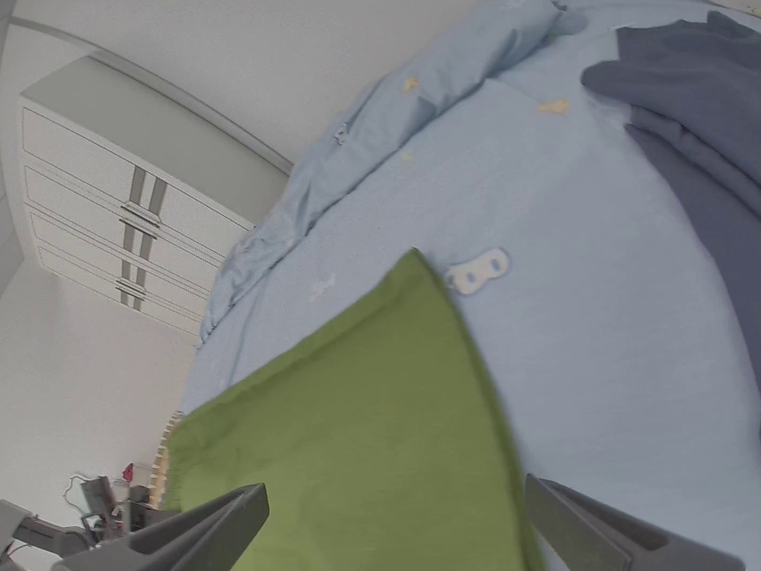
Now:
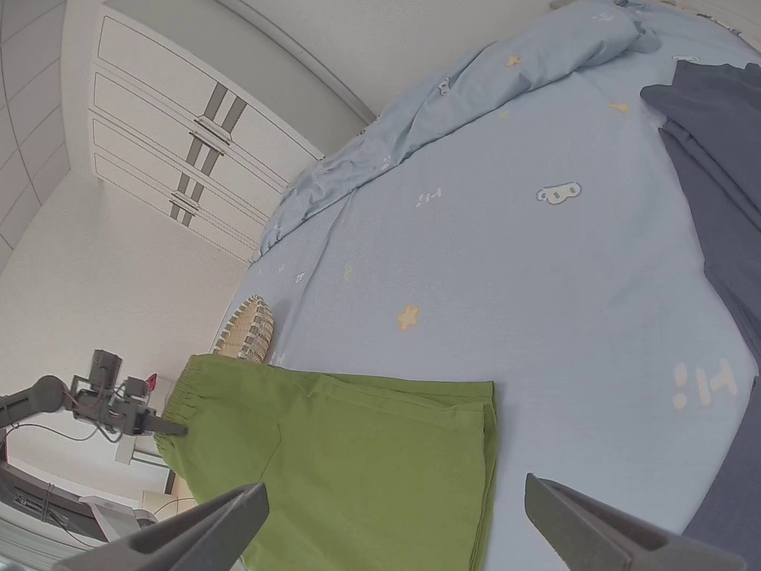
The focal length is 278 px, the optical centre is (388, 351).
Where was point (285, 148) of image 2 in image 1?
[214, 224]
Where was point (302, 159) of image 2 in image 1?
[233, 232]
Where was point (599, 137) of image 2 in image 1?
[529, 161]
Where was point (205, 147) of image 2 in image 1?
[138, 232]
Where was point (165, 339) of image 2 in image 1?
[135, 427]
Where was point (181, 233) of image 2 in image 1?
[134, 317]
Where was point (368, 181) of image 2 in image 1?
[280, 260]
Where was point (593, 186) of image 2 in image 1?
[530, 254]
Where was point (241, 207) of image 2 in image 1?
[186, 287]
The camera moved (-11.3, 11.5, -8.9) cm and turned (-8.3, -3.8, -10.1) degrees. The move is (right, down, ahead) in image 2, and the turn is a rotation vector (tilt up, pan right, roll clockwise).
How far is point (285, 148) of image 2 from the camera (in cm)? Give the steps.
In image 1: (214, 224)
Lens distortion: too large to triangulate
Depth by eye ≈ 118.5 cm
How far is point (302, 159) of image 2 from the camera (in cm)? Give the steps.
In image 1: (233, 232)
Lens distortion: too large to triangulate
Depth by eye ≈ 124.2 cm
